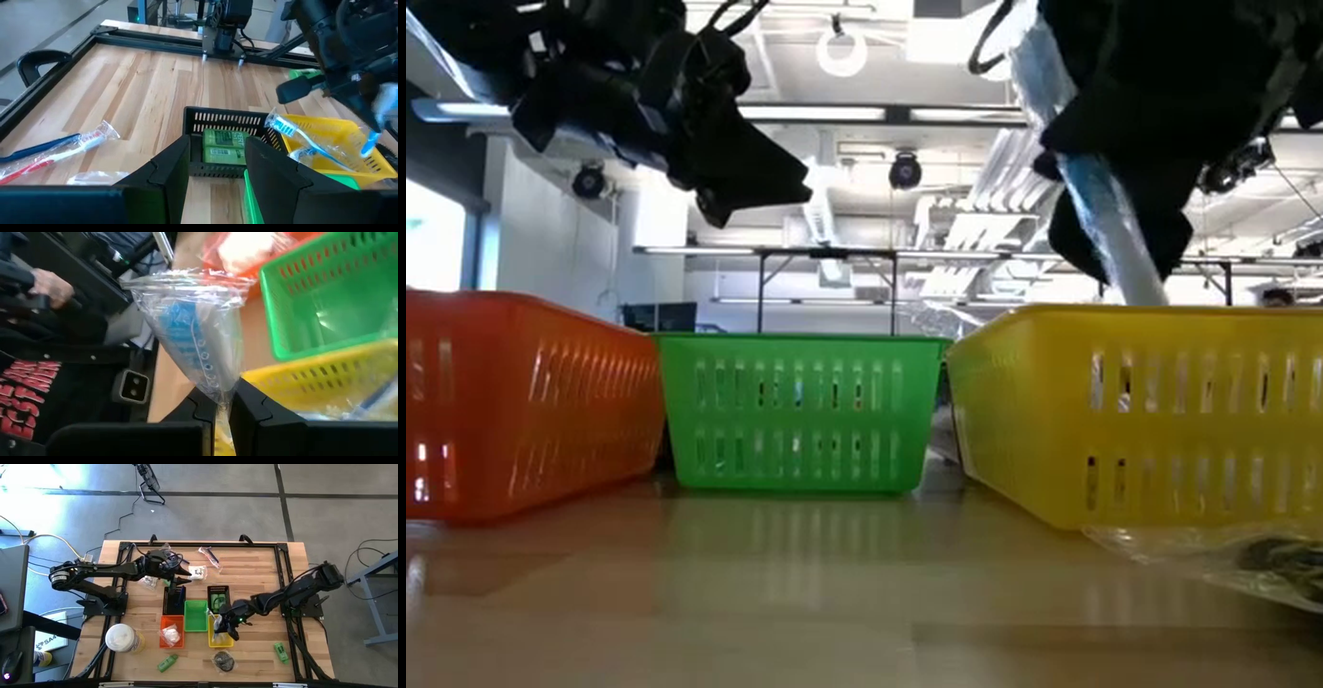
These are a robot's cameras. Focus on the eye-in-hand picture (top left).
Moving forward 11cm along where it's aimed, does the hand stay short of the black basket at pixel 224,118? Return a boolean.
true
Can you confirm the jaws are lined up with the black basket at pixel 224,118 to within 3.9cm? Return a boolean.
false
